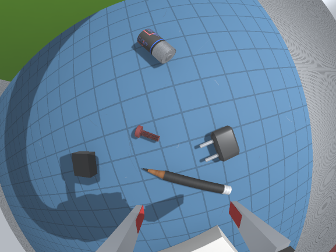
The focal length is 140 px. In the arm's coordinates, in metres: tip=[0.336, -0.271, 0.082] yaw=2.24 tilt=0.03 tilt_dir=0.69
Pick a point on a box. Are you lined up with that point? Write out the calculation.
Box: pixel (198, 250)
Where the gripper would land: (183, 184)
Error right in the picture ≈ 0.023 m
Error up in the picture ≈ -0.106 m
Picture right, in the arm's axes = (cos(yaw), sin(yaw)) = (cos(2.24), sin(2.24)) = (-0.620, 0.784)
Picture up, in the arm's axes = (-sin(yaw), cos(yaw)) = (-0.784, -0.620)
Move = error right · picture right + error up · picture up = 0.023 · (-0.620, 0.784) + (-0.106) · (-0.784, -0.620) = (0.069, 0.084) m
Target = tip + move = (0.336, -0.271) + (0.069, 0.084) = (0.405, -0.187) m
Length of the move = √(0.069² + 0.084²) = 0.109 m
Lined up (within 0.02 m)? 0.109 ≥ 0.02, so no
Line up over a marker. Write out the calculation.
Marker: pixel (191, 181)
Where the gripper would land: (183, 184)
Error right in the picture ≈ 0.010 m
Error up in the picture ≈ 0.004 m
Picture right, in the arm's axes = (cos(yaw), sin(yaw)) = (cos(2.24), sin(2.24)) = (-0.620, 0.784)
Picture up, in the arm's axes = (-sin(yaw), cos(yaw)) = (-0.784, -0.620)
Move = error right · picture right + error up · picture up = 0.010 · (-0.620, 0.784) + 0.004 · (-0.784, -0.620) = (-0.009, 0.005) m
Target = tip + move = (0.336, -0.271) + (-0.009, 0.005) = (0.327, -0.266) m
Length of the move = √((-0.009)² + 0.005²) = 0.010 m
Lined up before the move (within 0.02 m)? 0.010 < 0.02, so yes
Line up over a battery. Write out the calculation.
Battery: pixel (156, 45)
Where the gripper would land: (183, 184)
Error right in the picture ≈ -0.031 m
Error up in the picture ≈ 0.172 m
Picture right, in the arm's axes = (cos(yaw), sin(yaw)) = (cos(2.24), sin(2.24)) = (-0.620, 0.784)
Picture up, in the arm's axes = (-sin(yaw), cos(yaw)) = (-0.784, -0.620)
Move = error right · picture right + error up · picture up = -0.031 · (-0.620, 0.784) + 0.172 · (-0.784, -0.620) = (-0.116, -0.131) m
Target = tip + move = (0.336, -0.271) + (-0.116, -0.131) = (0.220, -0.402) m
Length of the move = √((-0.116)² + (-0.131)²) = 0.175 m
Lined up before the move (within 0.02 m)? 0.175 ≥ 0.02, so no
